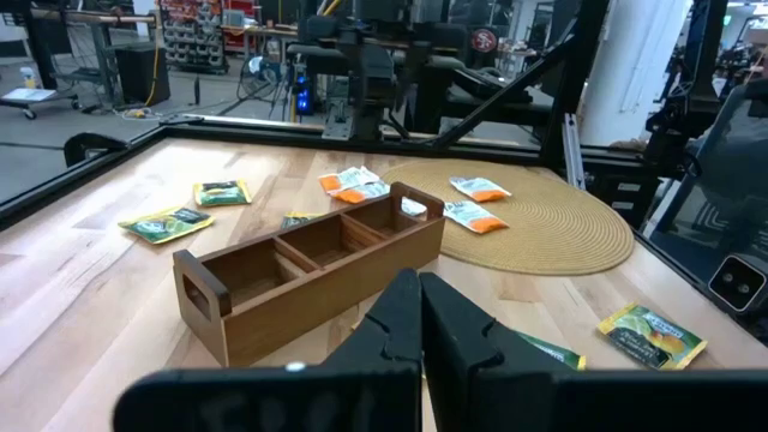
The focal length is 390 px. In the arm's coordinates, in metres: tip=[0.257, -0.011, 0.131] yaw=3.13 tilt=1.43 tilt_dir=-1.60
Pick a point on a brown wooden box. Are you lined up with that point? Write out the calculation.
Brown wooden box: at (327, 275)
Where the gripper would land if lowered vertically: below the image
Offset right in the image ≈ -0.046 m
Offset up in the image ≈ 0.154 m
Image right, in the arm's axes = (cos(yaw), sin(yaw)) = (cos(3.13), sin(3.13)) = (-1.000, 0.012)
Image up, in the arm's axes = (-sin(yaw), cos(yaw)) = (-0.012, -1.000)
Move = offset right × image right + offset up × image up = -0.046 × (-1.000, 0.012) + 0.154 × (-0.012, -1.000) = (0.044, -0.155) m
Goal = tip + move = (0.257, -0.011) + (0.044, -0.155) = (0.301, -0.166) m
Distance to move = √(0.044² + (-0.155)²) = 0.161 m
Lined up (within 0.02 m)? 0.161 ≥ 0.02, so no
